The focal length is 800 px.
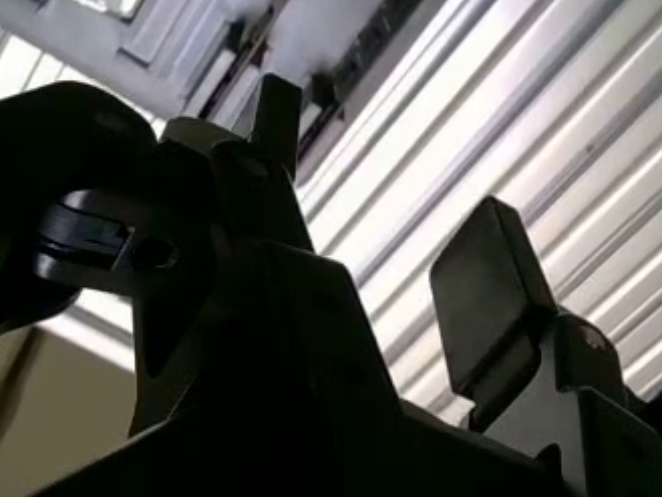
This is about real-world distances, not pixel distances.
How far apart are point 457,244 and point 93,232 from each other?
0.262ft

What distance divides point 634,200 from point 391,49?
0.126m

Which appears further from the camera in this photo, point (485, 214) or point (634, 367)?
point (634, 367)

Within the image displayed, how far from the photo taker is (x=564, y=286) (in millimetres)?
359

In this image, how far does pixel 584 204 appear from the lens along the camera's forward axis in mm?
335

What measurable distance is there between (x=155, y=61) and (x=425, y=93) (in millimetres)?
103

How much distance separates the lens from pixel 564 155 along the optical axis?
1.056 feet

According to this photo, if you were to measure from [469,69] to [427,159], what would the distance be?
42 mm

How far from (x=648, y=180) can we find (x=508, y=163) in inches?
2.37

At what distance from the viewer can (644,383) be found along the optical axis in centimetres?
39.1

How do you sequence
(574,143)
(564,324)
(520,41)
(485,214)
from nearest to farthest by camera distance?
(564,324) → (485,214) → (520,41) → (574,143)

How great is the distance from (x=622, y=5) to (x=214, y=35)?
15.1cm

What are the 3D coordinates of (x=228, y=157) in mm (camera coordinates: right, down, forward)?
(-15, -13, 115)

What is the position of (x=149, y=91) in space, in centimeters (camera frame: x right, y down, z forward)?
(-6.9, -6.0, 30.0)

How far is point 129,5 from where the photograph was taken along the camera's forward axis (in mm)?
276

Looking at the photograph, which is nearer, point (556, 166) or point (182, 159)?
point (182, 159)

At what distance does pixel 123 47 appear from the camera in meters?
0.282

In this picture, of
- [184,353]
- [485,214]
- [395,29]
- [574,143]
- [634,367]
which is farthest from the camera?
[634,367]

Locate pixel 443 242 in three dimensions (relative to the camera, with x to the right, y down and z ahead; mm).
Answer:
(49, -3, 346)

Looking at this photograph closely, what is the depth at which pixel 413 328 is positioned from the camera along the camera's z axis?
0.373 metres

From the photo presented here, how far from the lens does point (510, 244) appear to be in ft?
0.463

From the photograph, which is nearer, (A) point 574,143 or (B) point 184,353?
(B) point 184,353

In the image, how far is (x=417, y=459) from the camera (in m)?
0.075
